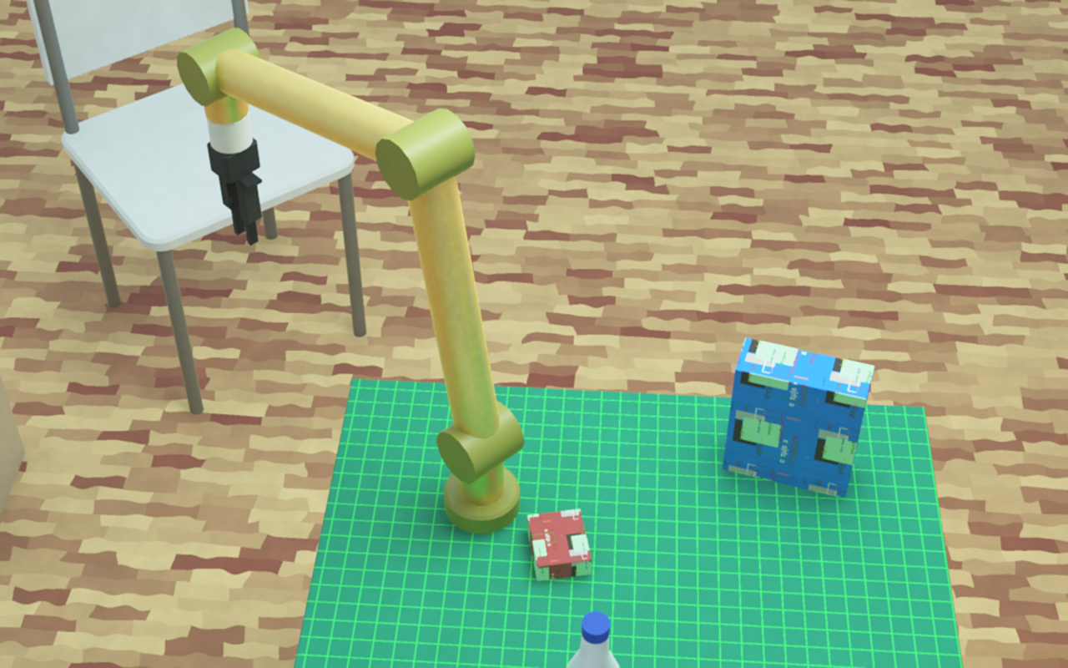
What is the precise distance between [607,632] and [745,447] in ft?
1.612

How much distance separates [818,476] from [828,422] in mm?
103

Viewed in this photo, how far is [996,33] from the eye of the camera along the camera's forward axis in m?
4.182

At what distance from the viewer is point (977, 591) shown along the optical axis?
2.910 metres

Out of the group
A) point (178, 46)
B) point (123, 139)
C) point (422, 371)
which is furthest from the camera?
point (178, 46)

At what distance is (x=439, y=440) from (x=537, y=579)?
0.699ft

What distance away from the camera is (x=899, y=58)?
4102 mm

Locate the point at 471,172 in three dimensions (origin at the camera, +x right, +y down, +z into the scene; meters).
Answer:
(-0.145, -0.377, 3.764)

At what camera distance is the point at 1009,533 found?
300.6 centimetres

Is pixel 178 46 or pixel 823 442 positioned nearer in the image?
pixel 823 442

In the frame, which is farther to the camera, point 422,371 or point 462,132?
point 422,371

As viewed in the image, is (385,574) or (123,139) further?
(123,139)

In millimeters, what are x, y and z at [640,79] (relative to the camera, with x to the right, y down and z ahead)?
(266, -635, 4031)

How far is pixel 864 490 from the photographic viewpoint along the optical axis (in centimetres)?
213.3

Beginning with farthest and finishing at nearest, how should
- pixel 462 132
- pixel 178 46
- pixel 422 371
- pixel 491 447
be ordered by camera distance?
pixel 178 46
pixel 422 371
pixel 491 447
pixel 462 132

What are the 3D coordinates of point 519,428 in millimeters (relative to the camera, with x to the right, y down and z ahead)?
(-18, 118, 2011)

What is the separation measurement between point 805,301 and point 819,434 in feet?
4.685

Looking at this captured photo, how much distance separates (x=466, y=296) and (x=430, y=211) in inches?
4.97

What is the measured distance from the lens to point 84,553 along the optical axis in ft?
9.724

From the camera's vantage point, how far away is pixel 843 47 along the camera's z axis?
13.569 ft

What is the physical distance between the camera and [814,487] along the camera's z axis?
212.5cm

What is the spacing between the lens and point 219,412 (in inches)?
126.60

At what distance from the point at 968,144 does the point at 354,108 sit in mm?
2367
